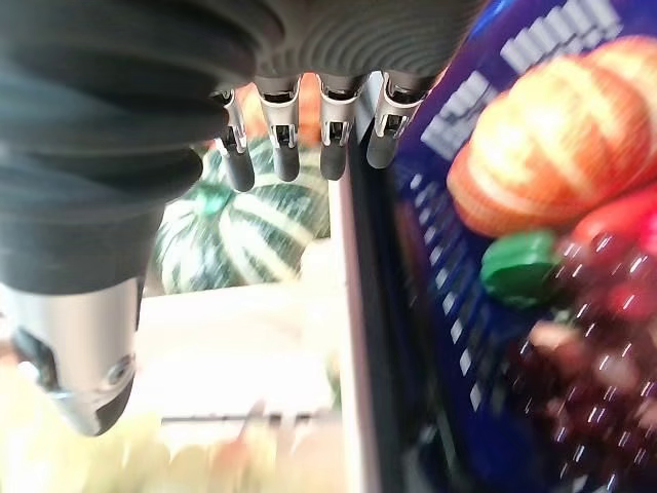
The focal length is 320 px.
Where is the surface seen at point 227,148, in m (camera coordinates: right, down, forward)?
(-0.035, -0.047, 0.136)

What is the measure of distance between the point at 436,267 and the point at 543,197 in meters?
0.109

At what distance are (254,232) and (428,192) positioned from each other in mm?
238

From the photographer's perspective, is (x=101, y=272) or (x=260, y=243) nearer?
(x=101, y=272)

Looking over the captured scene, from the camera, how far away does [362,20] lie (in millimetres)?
63

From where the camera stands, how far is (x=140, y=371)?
0.373 m

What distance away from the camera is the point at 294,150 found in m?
0.147

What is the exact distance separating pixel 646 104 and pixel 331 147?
274mm

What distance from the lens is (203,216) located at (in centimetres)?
31.8

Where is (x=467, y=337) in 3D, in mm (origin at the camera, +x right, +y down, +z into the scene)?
(148, 73, 310)

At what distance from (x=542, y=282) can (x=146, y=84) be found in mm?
350

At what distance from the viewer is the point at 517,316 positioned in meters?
0.337

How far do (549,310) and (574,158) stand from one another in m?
0.144

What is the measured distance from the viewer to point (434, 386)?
247mm

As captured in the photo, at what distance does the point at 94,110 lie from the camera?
0.041 m

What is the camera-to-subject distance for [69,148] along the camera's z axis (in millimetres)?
42

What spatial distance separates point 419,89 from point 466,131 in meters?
0.356

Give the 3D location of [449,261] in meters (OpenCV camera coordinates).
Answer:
(0.152, 0.000, 0.360)

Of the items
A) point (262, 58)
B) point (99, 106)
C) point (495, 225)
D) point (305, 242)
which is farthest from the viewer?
point (495, 225)

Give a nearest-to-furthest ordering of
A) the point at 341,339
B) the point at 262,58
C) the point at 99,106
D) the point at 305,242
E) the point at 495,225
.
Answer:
the point at 99,106 → the point at 262,58 → the point at 341,339 → the point at 305,242 → the point at 495,225

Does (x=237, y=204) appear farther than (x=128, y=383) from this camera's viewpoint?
Yes

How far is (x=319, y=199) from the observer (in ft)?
0.958

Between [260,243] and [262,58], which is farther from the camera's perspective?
[260,243]
